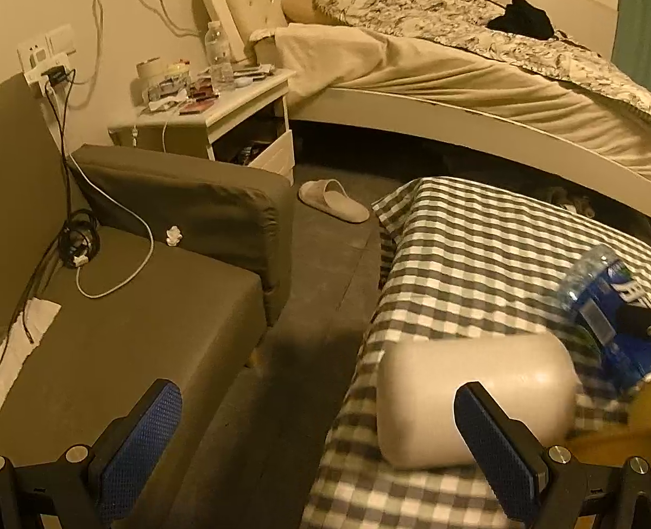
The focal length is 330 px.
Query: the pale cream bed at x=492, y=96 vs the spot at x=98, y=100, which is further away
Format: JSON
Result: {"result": "pale cream bed at x=492, y=96"}
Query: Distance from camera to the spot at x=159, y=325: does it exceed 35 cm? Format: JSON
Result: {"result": true}
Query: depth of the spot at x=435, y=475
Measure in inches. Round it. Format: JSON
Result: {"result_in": 6}
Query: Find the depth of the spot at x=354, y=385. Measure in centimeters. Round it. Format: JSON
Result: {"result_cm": 21}
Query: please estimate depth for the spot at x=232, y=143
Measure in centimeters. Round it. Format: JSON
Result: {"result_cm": 103}
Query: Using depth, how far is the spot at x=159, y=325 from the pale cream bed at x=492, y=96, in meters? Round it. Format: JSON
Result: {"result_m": 1.09}
